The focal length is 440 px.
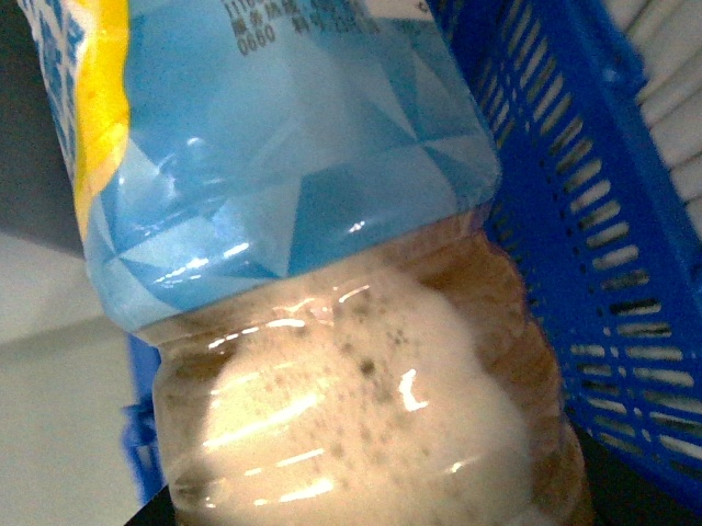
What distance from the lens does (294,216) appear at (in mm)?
71

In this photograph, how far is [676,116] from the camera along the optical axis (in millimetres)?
255

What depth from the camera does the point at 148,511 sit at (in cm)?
7.3

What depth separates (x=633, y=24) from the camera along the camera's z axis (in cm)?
25.3
